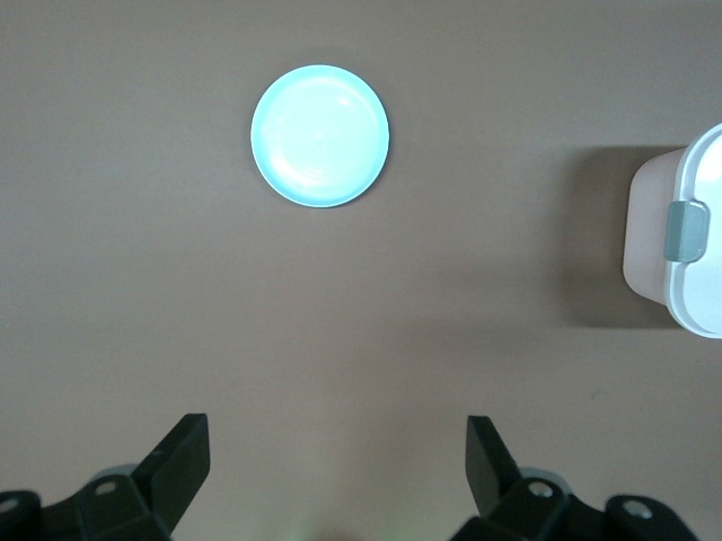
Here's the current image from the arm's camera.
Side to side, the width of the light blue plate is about 18.5 centimeters.
